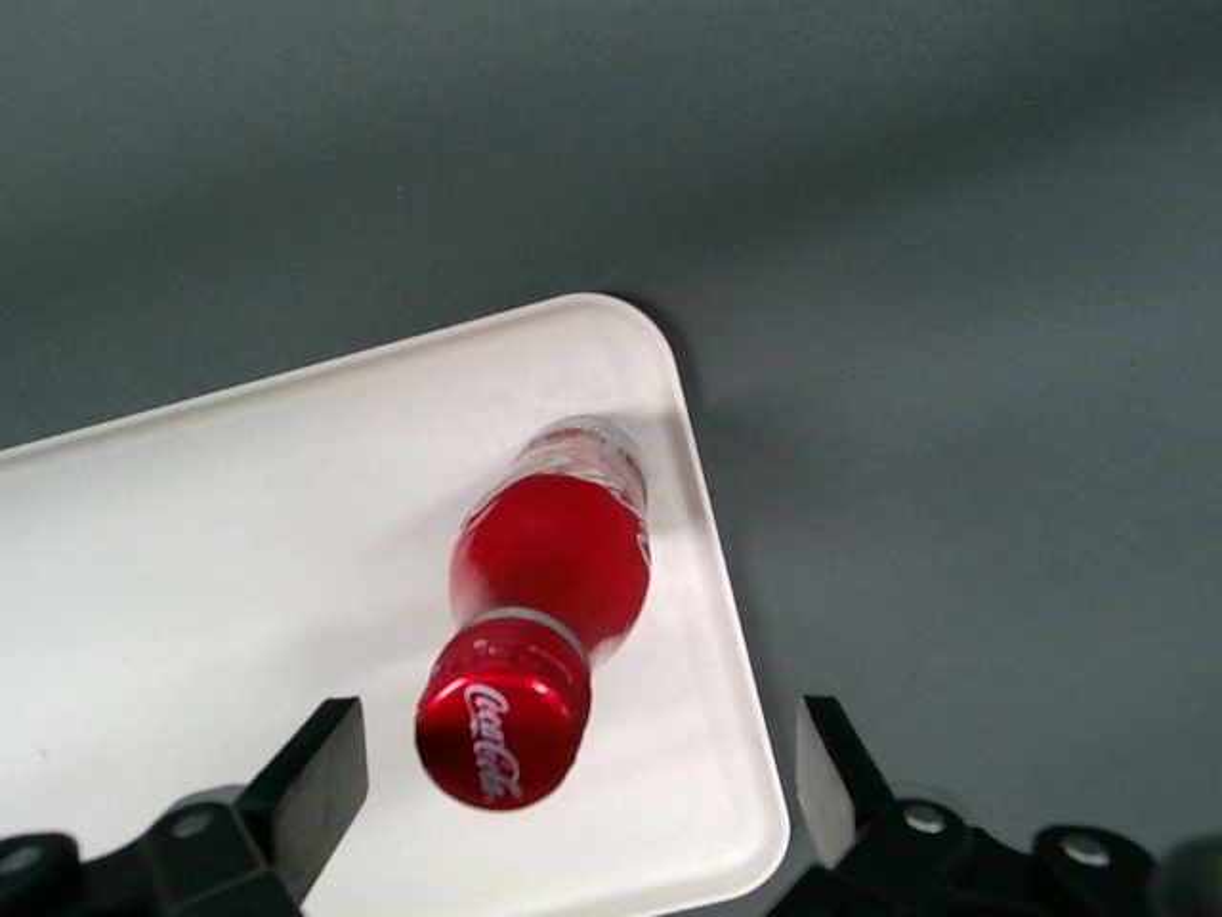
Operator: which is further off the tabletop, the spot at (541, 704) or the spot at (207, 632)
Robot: spot at (541, 704)
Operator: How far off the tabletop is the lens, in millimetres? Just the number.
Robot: 287
